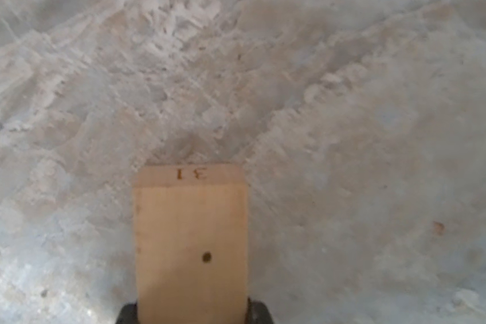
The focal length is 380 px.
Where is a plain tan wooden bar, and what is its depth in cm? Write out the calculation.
Pixel: (187, 199)
Opposite edges: (137, 295), (246, 295)
Size in pixels = 246 - 137 = 109 px
Physical size ~ 2.4 cm
Distance = focal length * physical size / size in pixels = 380 * 2.4 / 109 = 8.4 cm
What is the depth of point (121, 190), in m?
0.10
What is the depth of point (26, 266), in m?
0.10
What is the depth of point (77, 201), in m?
0.10
